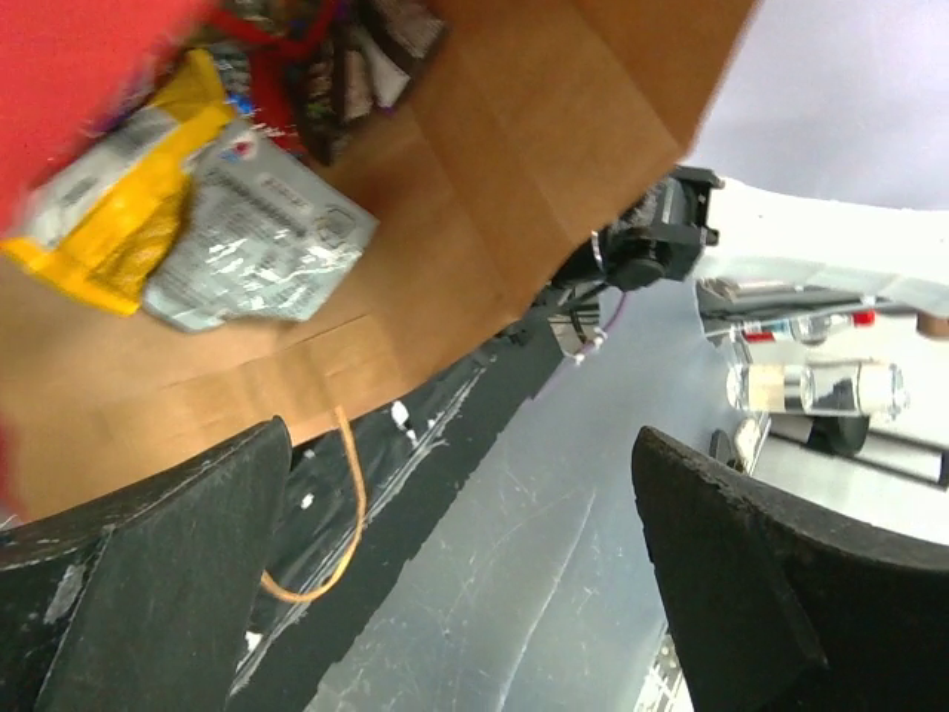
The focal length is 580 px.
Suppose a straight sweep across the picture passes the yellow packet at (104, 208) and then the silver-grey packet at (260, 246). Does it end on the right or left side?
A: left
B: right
B: right
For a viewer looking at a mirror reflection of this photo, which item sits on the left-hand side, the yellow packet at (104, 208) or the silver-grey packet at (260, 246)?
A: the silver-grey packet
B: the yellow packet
A: the silver-grey packet
